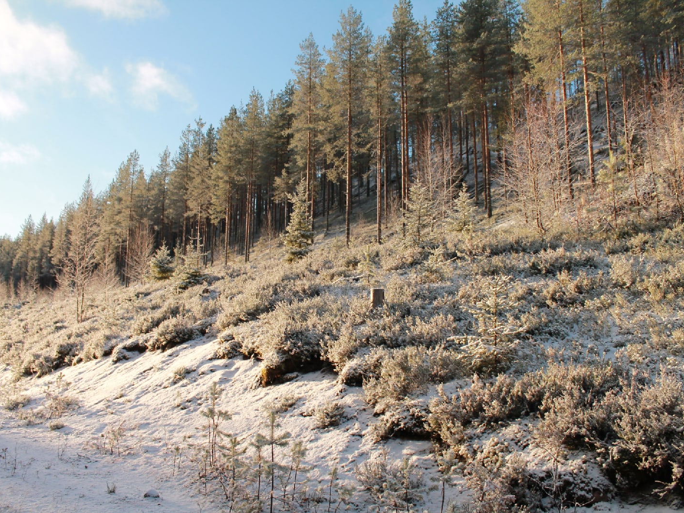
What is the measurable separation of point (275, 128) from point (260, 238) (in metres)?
12.4

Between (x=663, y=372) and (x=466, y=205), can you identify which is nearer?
(x=663, y=372)

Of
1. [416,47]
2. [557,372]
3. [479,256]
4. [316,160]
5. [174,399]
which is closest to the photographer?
[557,372]

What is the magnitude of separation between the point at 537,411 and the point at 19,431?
8816 millimetres

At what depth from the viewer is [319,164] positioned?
39.5 metres

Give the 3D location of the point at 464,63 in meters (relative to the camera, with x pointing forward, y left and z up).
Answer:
(25.23, -8.42, 13.36)

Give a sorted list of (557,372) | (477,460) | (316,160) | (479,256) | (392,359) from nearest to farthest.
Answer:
(477,460) → (557,372) → (392,359) → (479,256) → (316,160)

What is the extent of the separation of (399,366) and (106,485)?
174 inches

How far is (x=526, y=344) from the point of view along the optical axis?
6.43 m

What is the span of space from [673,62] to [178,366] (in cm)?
4399

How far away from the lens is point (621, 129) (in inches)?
886

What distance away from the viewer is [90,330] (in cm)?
1490

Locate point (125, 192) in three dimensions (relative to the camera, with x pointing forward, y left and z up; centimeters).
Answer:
(4157, 2564, 756)

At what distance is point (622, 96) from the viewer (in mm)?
23496

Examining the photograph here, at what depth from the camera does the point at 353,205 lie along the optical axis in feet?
135

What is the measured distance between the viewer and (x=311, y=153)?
3017 cm

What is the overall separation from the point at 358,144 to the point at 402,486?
3184cm

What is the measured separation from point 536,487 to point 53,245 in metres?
67.6

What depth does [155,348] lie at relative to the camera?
10.6 m

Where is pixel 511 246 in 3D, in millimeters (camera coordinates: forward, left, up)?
(12824, -5925, 366)

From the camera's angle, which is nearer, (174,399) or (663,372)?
(663,372)

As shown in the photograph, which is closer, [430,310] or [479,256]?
[430,310]

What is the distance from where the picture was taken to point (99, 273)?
95.4 feet
